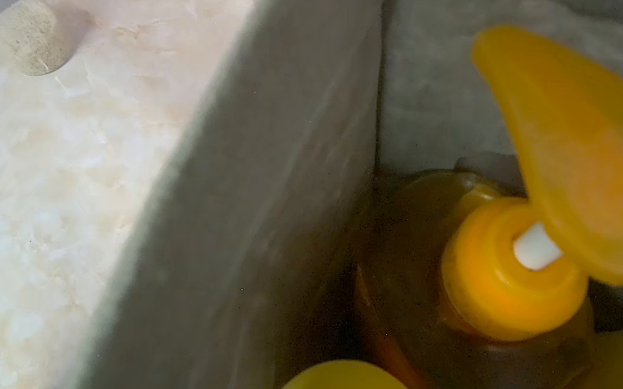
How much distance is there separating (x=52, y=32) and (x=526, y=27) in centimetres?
46.7

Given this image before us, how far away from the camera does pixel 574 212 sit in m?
0.07

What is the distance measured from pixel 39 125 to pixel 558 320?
46.1cm

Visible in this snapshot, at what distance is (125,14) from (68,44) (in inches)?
2.61

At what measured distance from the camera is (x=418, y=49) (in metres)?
0.10

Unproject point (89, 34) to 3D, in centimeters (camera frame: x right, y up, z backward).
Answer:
(-23.8, 16.1, -45.2)

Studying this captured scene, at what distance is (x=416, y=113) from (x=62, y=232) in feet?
1.15

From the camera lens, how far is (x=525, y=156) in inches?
2.75

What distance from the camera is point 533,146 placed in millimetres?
69

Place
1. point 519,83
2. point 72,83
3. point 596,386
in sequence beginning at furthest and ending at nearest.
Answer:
point 72,83 → point 596,386 → point 519,83

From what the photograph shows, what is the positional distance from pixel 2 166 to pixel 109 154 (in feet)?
0.32

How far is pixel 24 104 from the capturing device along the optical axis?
1.379 ft

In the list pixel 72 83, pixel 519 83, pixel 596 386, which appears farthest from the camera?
pixel 72 83

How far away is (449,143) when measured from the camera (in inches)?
4.87

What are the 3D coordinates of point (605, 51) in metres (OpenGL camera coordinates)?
(0.062, 0.028, -0.078)

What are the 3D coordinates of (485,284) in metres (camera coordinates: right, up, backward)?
(0.045, -0.022, -0.098)

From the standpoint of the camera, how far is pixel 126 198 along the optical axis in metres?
0.37

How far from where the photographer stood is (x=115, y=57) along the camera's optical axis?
0.44 metres

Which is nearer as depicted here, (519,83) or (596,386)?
(519,83)

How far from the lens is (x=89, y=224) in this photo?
363mm

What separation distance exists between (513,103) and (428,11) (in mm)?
32
